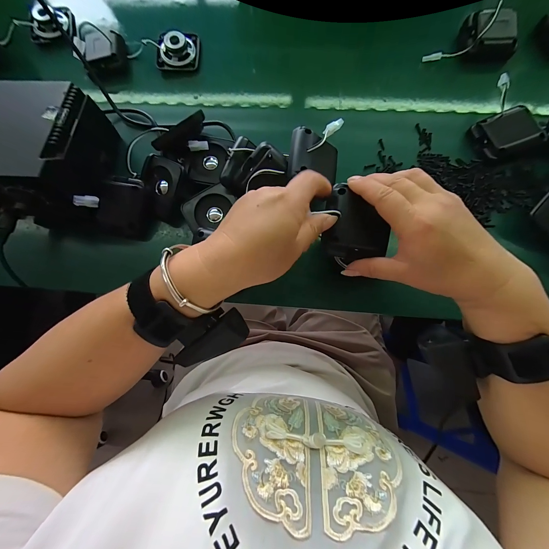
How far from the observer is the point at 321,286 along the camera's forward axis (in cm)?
36.4

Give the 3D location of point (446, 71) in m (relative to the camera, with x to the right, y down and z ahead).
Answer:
(0.270, -0.320, 0.393)

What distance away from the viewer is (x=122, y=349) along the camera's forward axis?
214mm

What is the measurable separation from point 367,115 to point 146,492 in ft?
1.589

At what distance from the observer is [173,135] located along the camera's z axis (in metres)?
0.314

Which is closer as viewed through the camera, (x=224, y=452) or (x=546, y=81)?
(x=224, y=452)

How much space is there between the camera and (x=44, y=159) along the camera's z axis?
0.862 ft

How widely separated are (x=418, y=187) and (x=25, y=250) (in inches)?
18.33

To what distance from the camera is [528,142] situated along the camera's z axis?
0.322 m

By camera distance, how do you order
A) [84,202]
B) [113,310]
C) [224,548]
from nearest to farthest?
[224,548] → [113,310] → [84,202]

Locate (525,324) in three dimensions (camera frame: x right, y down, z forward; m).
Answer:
(0.185, 0.037, 0.184)

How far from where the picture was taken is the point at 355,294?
354 mm

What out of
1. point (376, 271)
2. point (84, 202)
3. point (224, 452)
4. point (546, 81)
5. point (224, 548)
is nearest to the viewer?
point (224, 548)

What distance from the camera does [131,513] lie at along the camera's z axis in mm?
144

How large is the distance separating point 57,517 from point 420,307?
0.359 meters

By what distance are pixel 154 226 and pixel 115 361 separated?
7.48 inches

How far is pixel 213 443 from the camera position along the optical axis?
0.187 metres

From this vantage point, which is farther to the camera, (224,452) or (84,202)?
(84,202)

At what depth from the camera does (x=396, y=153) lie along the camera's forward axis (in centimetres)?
35.0

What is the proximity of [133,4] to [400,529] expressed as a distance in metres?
0.754

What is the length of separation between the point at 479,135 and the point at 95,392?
20.70 inches

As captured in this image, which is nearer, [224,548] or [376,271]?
[224,548]

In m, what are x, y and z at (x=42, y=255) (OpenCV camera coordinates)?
(-0.325, -0.027, 0.349)
